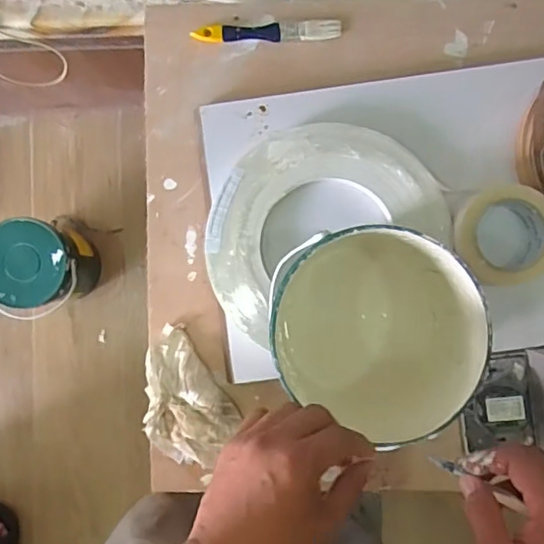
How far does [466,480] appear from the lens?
15.88 inches

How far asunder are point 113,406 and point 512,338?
0.895 meters

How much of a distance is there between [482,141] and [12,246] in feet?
2.778

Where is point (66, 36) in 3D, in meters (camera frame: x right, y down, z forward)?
(-0.312, -0.357, 0.841)

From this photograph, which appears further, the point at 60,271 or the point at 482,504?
the point at 60,271

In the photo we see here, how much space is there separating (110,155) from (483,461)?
108.9 cm

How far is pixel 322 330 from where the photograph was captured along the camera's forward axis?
1.999 ft

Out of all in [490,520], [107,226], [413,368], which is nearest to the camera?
[490,520]

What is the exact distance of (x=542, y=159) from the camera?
0.582m

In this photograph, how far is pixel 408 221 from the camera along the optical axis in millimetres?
633

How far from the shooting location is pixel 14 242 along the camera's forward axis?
105.1 centimetres

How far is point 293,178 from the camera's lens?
0.642 meters

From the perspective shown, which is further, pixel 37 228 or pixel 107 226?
pixel 107 226

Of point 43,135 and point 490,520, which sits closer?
point 490,520

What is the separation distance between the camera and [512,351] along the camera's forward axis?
26.27 inches

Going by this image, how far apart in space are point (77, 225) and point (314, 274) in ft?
2.669

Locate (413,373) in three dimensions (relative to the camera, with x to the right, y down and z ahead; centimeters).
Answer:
(15.0, 10.8, 59.1)

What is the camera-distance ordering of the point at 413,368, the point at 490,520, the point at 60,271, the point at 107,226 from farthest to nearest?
the point at 107,226
the point at 60,271
the point at 413,368
the point at 490,520

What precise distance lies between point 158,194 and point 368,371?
0.334 meters

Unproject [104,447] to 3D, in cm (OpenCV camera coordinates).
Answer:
(-37.6, 39.3, 124.7)

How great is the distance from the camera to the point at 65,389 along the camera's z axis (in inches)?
49.35

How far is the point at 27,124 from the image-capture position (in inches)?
49.58

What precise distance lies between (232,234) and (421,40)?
1.102ft
